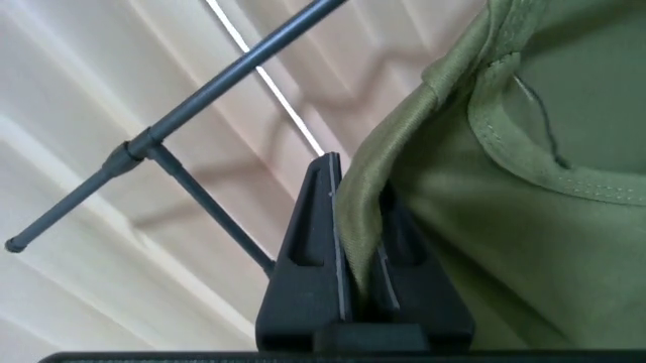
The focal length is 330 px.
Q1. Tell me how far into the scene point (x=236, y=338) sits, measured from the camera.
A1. About 0.881m.

